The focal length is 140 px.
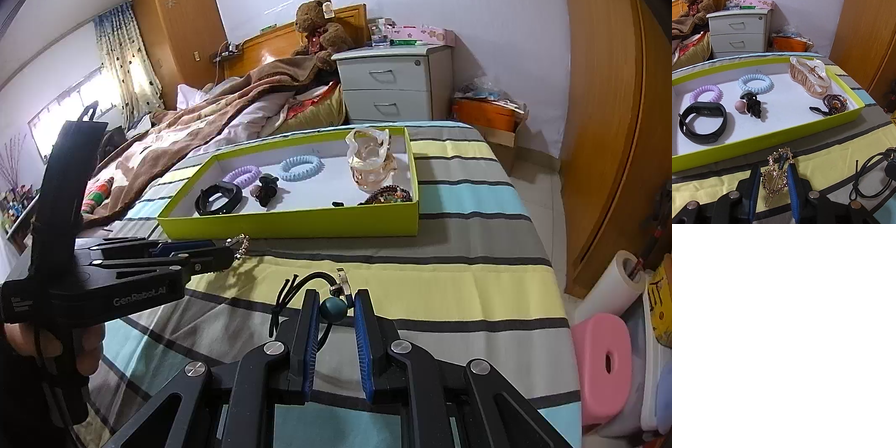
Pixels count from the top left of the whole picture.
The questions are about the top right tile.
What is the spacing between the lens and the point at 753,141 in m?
0.125

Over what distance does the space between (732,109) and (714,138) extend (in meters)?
0.055

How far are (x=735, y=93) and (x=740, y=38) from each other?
0.807 meters

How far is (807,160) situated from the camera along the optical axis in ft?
0.485

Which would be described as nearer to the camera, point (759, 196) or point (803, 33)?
point (759, 196)

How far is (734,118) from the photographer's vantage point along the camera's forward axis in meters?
0.170

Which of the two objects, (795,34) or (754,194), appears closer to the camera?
(754,194)

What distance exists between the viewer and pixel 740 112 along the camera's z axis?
0.586ft

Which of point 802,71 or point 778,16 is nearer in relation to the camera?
point 802,71

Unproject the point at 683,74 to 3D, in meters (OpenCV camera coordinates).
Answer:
(-0.214, -0.090, 0.239)

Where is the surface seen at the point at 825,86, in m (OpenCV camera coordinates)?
(0.062, -0.040, 0.205)

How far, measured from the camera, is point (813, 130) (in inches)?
6.35

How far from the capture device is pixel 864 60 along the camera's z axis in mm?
697

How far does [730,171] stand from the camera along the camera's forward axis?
12.5 centimetres

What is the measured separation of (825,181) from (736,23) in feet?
3.142

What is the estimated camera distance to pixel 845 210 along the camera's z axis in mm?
61

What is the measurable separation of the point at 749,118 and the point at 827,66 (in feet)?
0.844
